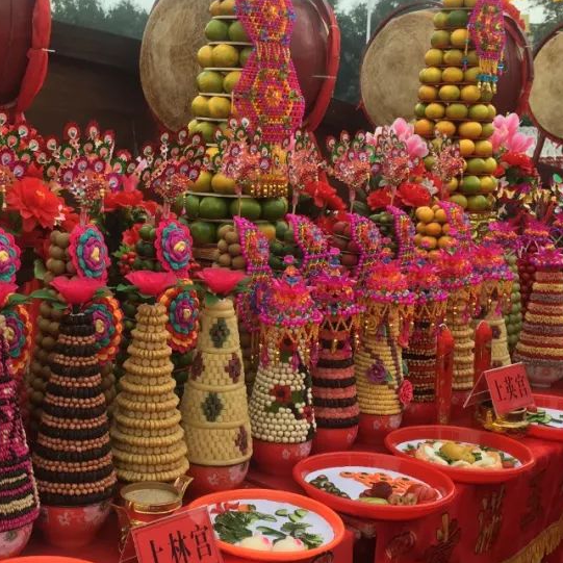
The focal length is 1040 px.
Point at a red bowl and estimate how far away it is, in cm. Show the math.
Pixel: (377, 463)
Edge pixels: (292, 475), (454, 493)
Span in the image = sqrt((454 - 292)^2 + (493 - 475)^2) = 163 px
Real span ≈ 34.6 cm
Distance = focal length * real span / span in the image = 1040 * 34.6 / 163 = 220.8 cm
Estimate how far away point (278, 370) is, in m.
2.234
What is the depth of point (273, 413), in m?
2.224
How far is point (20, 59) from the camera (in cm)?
252.4
